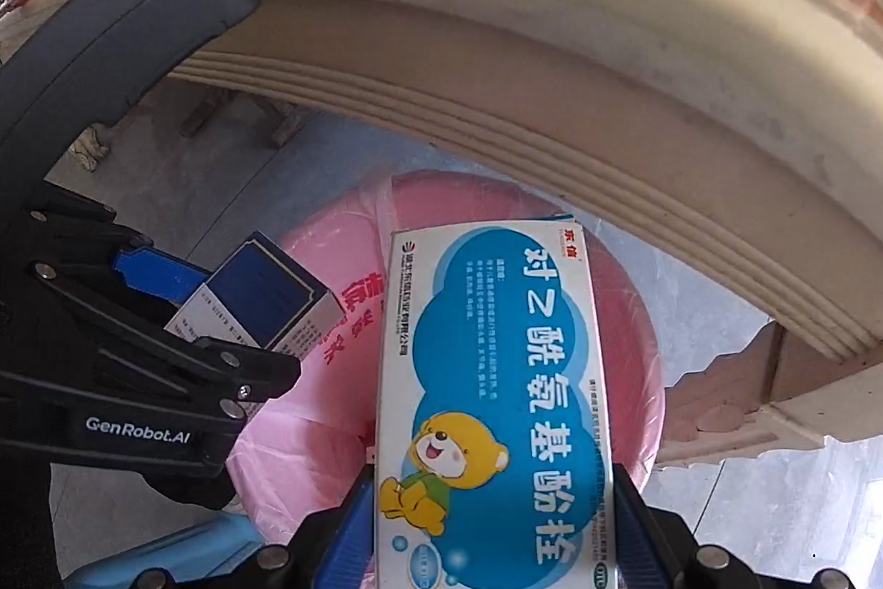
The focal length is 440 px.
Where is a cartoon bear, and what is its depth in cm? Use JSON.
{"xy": [458, 452], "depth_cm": 10.8}
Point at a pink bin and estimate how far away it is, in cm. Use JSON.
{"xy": [641, 336], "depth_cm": 24.4}
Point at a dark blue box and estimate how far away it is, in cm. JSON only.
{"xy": [261, 293], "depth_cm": 15.5}
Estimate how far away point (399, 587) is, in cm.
9.7
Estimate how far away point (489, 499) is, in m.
0.104
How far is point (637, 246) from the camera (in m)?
0.579
